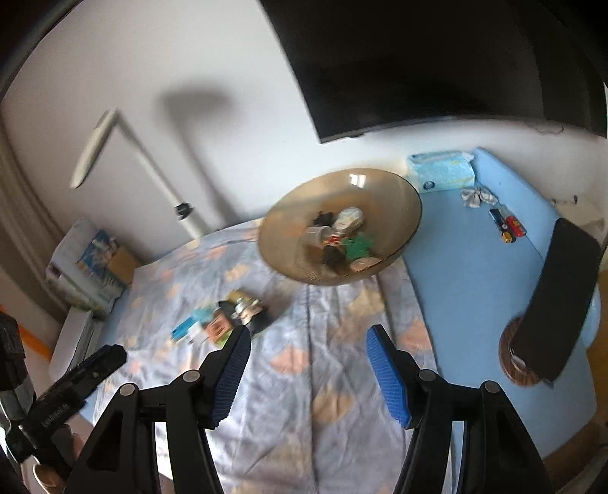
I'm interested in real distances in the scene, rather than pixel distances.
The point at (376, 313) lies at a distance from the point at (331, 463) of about 19.4 cm.
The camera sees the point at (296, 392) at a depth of 25.8 cm.
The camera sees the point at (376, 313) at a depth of 29.1 cm.
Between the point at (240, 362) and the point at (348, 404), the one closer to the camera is the point at (240, 362).
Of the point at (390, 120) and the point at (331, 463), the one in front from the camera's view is the point at (331, 463).
